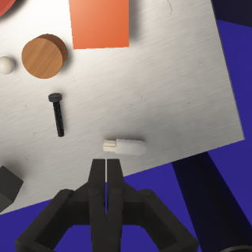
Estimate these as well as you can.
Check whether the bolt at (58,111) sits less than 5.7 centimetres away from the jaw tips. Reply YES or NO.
NO.
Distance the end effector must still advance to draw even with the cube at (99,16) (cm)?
That'd be 8.6 centimetres.
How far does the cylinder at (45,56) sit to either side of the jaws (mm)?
58 millimetres to the left or so.
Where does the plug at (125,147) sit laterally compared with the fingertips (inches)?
Looks like 0.9 inches to the right.
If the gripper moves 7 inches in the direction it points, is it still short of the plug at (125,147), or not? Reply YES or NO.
NO.
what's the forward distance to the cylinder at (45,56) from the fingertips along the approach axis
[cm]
Something like 10.5 centimetres.
